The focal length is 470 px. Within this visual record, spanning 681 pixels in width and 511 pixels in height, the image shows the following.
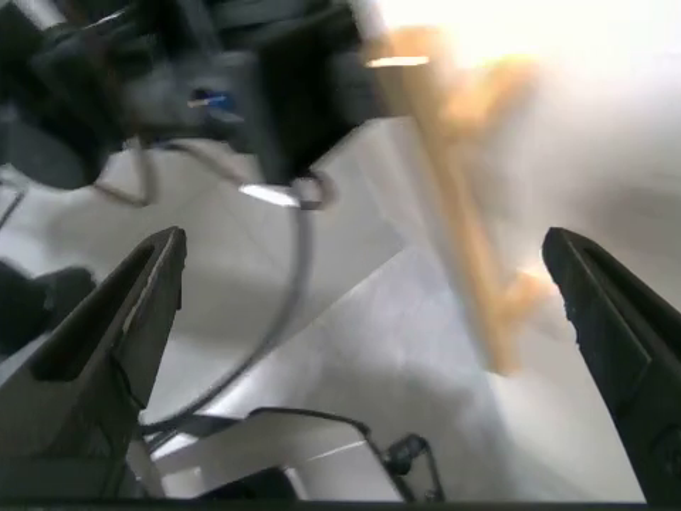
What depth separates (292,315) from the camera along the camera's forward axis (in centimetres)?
92.4

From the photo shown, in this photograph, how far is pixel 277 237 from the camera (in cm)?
77.8

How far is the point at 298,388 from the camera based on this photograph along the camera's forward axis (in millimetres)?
904

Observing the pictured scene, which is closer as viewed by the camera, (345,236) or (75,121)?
(75,121)

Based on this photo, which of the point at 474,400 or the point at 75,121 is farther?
the point at 474,400

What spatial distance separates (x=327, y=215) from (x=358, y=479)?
42.6 cm

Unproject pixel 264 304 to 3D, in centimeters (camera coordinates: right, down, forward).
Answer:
(-14.2, 9.1, 86.9)

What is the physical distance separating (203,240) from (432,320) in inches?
16.50

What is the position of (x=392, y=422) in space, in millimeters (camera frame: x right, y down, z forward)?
(87, 280, 782)

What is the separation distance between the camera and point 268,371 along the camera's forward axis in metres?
0.957

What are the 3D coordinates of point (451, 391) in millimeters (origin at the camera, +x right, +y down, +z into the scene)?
(183, 222, 763)

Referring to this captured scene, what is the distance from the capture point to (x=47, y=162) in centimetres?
25.8

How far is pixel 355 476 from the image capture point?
1.750ft

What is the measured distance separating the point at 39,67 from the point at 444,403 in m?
0.702

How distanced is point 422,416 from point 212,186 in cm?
49.3

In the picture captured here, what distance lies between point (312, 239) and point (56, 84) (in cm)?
58.8

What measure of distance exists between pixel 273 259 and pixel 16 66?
0.581 metres

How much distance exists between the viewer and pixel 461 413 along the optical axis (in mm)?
738

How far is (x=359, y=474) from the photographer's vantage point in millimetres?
532

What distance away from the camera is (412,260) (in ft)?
3.016
